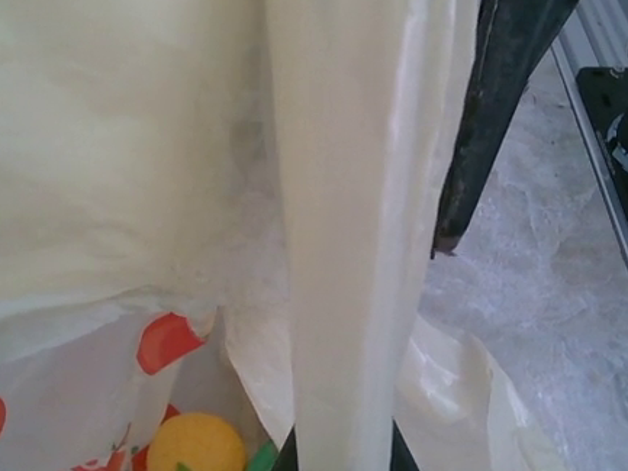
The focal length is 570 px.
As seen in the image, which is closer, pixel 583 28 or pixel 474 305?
pixel 474 305

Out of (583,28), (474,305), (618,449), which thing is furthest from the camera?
(583,28)

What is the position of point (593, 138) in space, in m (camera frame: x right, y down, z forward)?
(0.241, -0.084, 0.475)

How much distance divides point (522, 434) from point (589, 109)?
0.299 meters

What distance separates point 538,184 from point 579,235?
5.3cm

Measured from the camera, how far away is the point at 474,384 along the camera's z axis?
357 millimetres

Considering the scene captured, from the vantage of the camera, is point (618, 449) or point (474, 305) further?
point (474, 305)

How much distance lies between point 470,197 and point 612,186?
16.83 inches

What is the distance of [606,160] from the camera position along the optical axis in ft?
1.510

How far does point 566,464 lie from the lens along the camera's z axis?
1.100ft

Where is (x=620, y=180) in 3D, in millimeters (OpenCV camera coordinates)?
(246, -44, 444)

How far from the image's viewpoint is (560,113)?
0.491 metres

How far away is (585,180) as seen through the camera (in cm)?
45.2

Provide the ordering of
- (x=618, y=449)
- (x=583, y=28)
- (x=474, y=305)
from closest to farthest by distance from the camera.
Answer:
(x=618, y=449)
(x=474, y=305)
(x=583, y=28)

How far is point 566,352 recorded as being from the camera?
37.5 centimetres

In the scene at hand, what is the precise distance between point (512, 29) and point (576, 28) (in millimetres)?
566

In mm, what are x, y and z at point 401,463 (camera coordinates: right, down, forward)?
(10, 26, 66)

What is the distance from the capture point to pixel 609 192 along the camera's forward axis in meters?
0.446

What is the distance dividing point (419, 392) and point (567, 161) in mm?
241

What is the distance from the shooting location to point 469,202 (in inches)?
3.33

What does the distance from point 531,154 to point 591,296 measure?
0.132 metres

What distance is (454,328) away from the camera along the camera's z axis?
38.5 centimetres
